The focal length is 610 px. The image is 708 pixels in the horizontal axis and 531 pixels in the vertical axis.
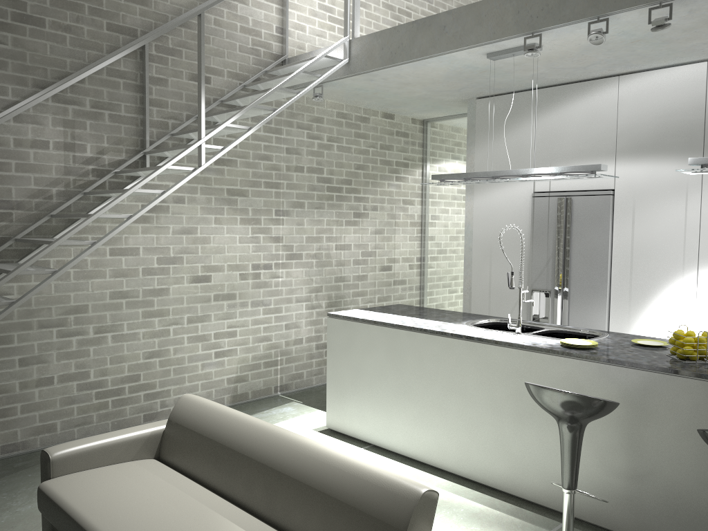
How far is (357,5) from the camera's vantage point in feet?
17.3

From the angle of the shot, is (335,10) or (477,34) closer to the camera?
(477,34)

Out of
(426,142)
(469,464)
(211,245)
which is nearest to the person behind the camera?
(469,464)

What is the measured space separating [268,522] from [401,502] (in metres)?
0.75

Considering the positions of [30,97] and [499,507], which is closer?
[499,507]

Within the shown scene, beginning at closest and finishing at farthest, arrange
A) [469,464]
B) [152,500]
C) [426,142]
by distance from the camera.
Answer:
[152,500], [469,464], [426,142]

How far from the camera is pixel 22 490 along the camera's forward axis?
387 centimetres

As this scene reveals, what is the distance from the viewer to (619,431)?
132 inches

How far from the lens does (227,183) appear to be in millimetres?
5584

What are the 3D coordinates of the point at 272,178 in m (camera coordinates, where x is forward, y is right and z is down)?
(5.93, -0.79, -0.84)

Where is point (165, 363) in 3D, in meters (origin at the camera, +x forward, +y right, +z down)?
(5.25, -1.61, 0.84)

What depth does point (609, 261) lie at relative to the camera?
17.2 ft

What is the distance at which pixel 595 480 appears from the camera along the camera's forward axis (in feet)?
11.4

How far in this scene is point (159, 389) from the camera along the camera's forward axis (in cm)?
522

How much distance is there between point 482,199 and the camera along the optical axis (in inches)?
242

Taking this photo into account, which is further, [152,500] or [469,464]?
[469,464]

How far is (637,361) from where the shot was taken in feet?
10.9

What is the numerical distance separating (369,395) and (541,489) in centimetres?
147

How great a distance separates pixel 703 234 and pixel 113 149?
4649 millimetres

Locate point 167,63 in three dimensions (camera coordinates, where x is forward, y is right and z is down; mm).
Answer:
(5113, -1554, -1681)

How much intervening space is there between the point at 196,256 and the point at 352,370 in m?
1.74

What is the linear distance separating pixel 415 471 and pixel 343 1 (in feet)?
15.7

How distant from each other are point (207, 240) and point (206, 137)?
52.1 inches
